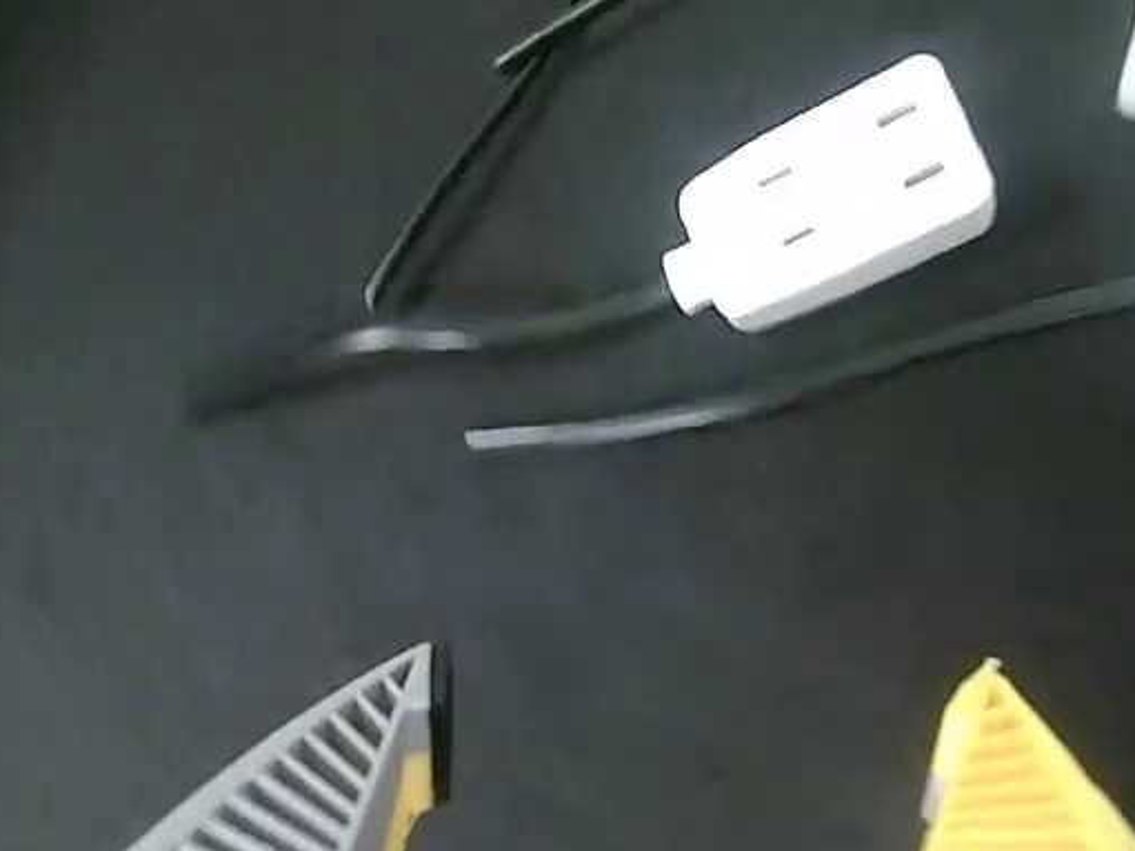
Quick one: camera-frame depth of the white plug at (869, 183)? 6.8 inches
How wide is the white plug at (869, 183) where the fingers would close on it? 1.2 inches
